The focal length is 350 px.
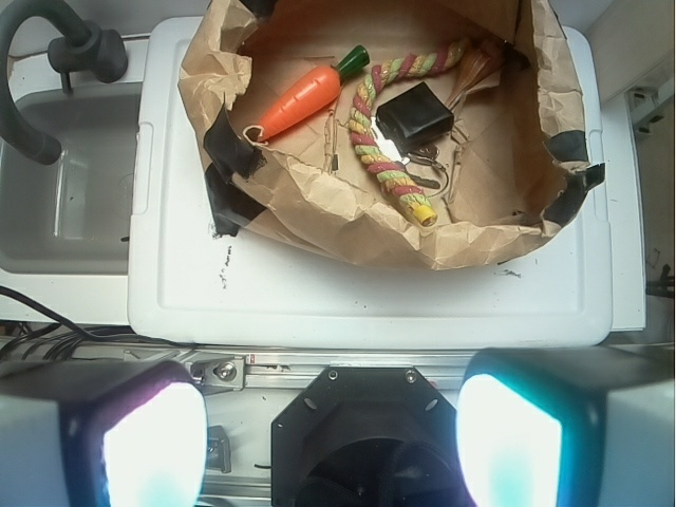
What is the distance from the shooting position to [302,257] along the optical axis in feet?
0.905

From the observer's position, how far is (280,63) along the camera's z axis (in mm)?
297

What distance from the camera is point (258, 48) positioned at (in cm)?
29.8

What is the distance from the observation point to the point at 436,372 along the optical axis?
0.890ft

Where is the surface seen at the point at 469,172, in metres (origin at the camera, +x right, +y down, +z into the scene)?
(0.123, -0.071, 0.285)

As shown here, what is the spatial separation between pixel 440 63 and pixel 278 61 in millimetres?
140

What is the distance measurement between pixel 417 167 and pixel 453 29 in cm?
13.0

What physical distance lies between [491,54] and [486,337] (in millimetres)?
229

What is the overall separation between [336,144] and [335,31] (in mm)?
106

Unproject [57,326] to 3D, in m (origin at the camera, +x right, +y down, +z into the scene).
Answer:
(-0.229, 0.059, 0.287)

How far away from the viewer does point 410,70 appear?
0.289 meters

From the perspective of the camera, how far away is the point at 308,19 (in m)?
0.288

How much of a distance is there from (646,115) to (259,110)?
13.86 inches

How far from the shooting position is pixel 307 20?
28.8 cm

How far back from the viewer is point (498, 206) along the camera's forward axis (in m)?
0.281

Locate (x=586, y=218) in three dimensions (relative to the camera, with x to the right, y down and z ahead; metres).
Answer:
(0.221, -0.034, 0.277)

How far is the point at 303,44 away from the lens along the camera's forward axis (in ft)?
0.975

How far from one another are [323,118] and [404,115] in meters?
0.065
